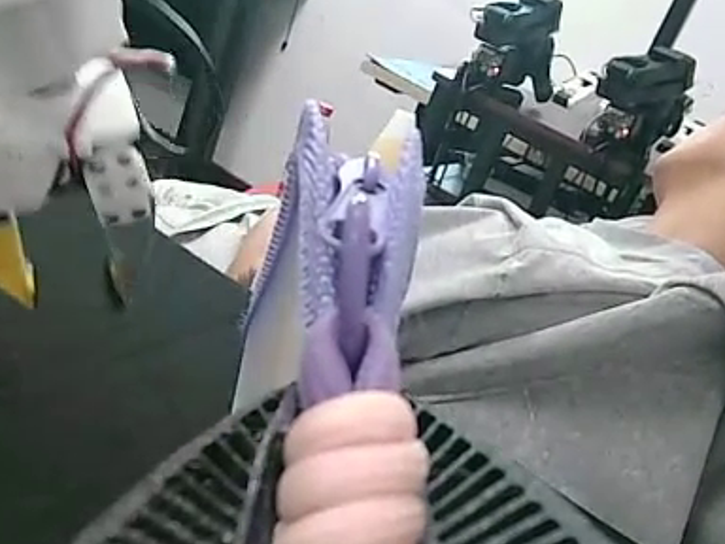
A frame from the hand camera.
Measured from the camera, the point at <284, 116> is 7.7 feet away.
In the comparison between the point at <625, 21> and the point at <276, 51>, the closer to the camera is the point at <625, 21>.
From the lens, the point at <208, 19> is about 7.6 feet away.
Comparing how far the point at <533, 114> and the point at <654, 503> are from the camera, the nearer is the point at <654, 503>.
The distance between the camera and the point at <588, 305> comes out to 1.9 feet.
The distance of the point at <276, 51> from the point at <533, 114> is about 4.1 feet.
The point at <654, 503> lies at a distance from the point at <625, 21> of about 5.0 feet.
